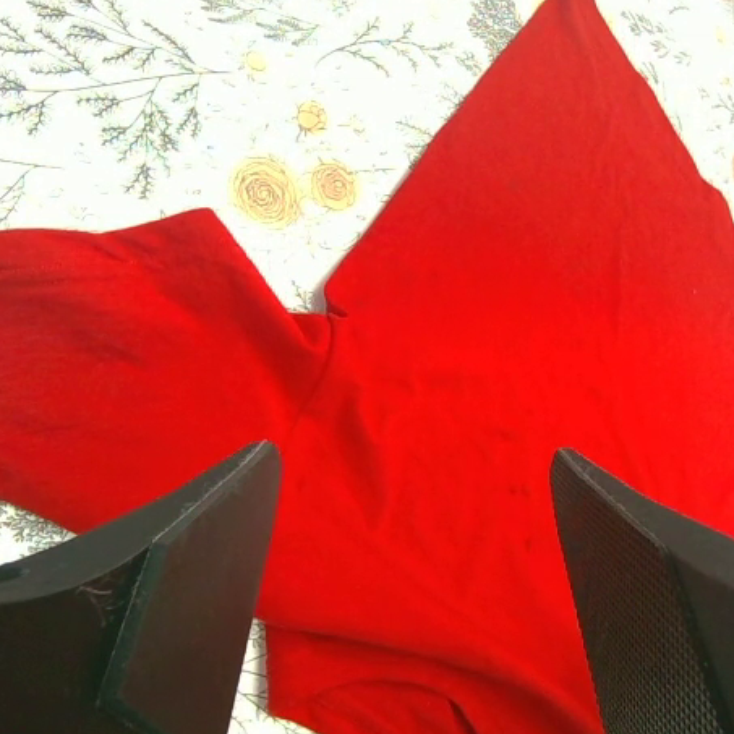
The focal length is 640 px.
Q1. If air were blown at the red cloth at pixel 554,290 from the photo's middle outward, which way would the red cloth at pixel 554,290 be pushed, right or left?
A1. right

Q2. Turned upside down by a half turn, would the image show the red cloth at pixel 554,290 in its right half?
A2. no

